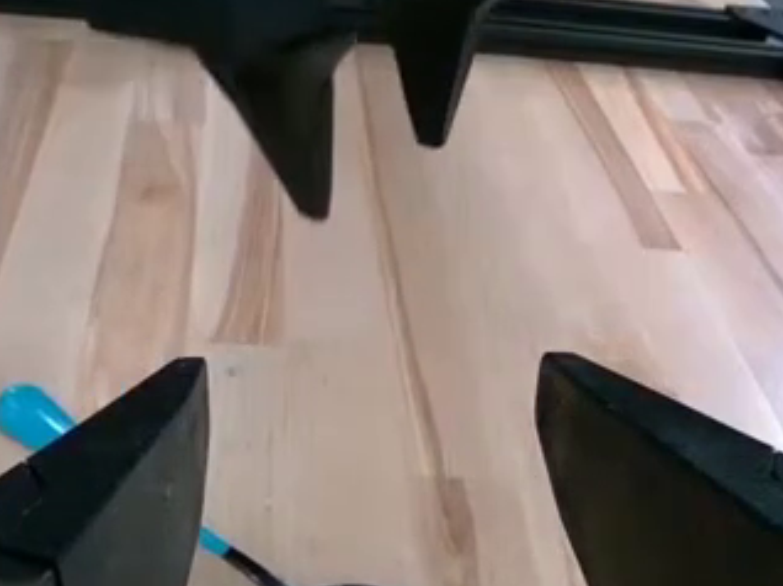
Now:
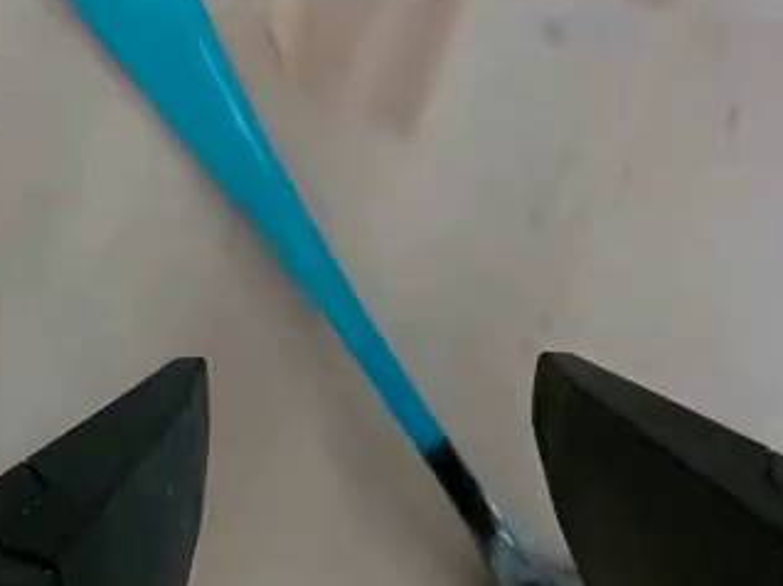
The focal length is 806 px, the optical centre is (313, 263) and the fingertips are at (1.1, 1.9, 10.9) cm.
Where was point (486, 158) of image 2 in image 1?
[217, 431]
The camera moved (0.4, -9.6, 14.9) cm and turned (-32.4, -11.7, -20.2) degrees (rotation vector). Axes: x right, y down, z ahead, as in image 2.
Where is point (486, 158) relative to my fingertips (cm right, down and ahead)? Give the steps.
Match in image 1: (217, 431)
Lens distortion: small
Corrected for the turn = (217, 431) rotated by (32.4, 11.7, 20.2) degrees = (413, -48)
Parallax in y = -48 - 158 = -206 px
Pixels from centre = -48 - 263 = -311 px
Depth = (focal length * move down - pixels from centre * move ahead) / parallax = (806 * (-9.6) - (-311) * 14.9) / (-206) = (-7737.6 - (-4633.9)) / (-206) = -3103.7 / (-206) = 15.1 cm
Right of the camera = (x - centre x) * depth / focal length = (486 - 313) * 15.1 / 806 = 3.2 cm
Down from the camera = (y - centre y) * depth / focal length = (158 - 263) * 15.1 / 806 = -2.0 cm
Offset = (right, down, depth) - fingertips = (3.2, -2.0, 15.1) - (1.1, 1.9, 10.9) = (2.1, -3.9, 4.2) cm
If I closed now, would that point be between the fingertips? no
